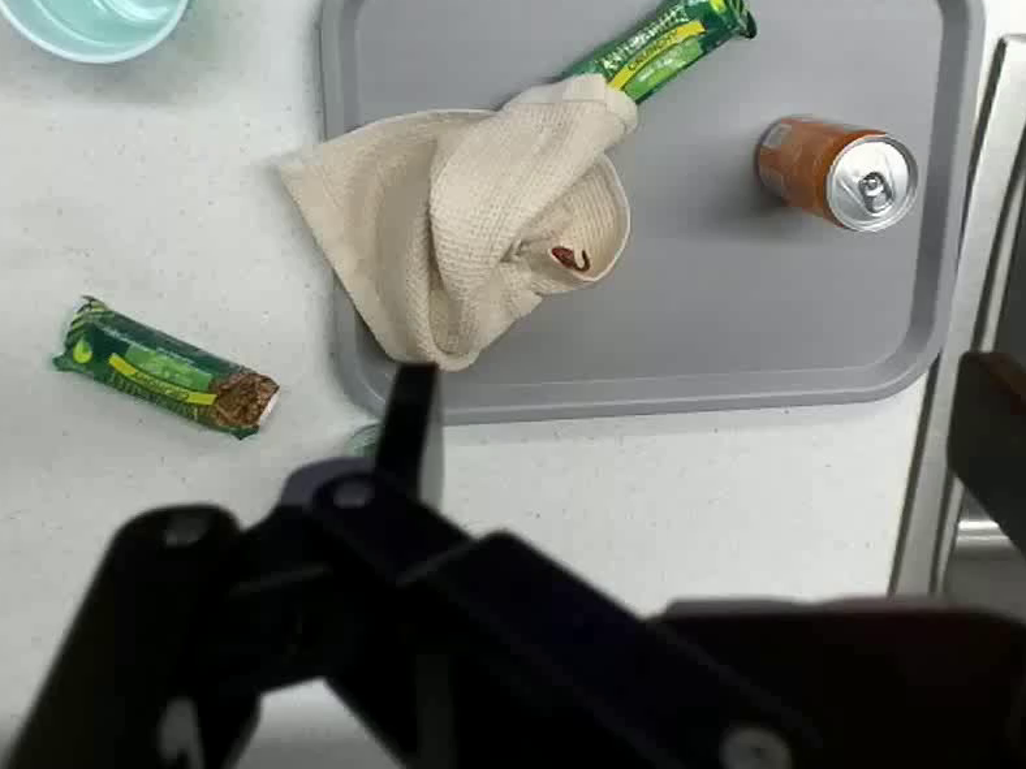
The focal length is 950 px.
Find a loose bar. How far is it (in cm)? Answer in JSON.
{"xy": [154, 364], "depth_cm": 58.2}
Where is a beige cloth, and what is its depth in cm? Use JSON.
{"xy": [483, 208], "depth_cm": 52.1}
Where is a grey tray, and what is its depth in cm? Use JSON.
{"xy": [770, 338], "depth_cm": 65.5}
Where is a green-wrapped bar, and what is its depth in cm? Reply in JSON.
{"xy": [667, 46], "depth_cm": 56.8}
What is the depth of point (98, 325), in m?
0.576
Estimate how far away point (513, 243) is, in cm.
54.2
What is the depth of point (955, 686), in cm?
8.4
